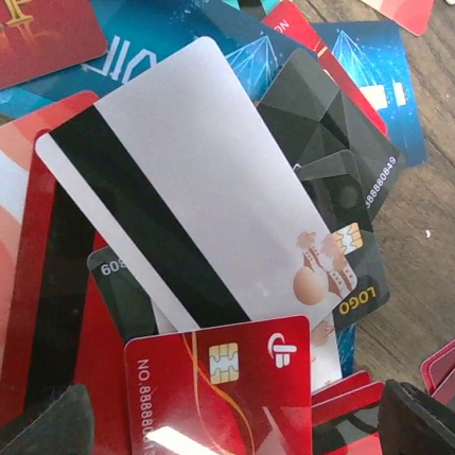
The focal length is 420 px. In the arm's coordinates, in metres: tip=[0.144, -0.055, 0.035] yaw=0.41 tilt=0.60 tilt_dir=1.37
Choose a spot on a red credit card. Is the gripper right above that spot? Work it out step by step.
Red credit card: pixel (221, 398)
Going straight down, the gripper lands at: (209, 387)
Error right in the image ~ 0.003 m
Error up in the image ~ -0.003 m
Image right, in the arm's axes = (cos(yaw), sin(yaw)) = (cos(0.41), sin(0.41)) = (0.917, 0.399)
Image up, in the arm's axes = (-sin(yaw), cos(yaw)) = (-0.399, 0.917)
Move = error right * image right + error up * image up = 0.003 * (0.917, 0.399) + (-0.003) * (-0.399, 0.917) = (0.004, -0.002) m
Goal = tip + move = (0.144, -0.055) + (0.004, -0.002) = (0.148, -0.057) m
Distance to move = sqrt(0.004**2 + (-0.002)**2) = 0.004 m
Lined up (within 0.02 m)? 0.004 < 0.02, so yes
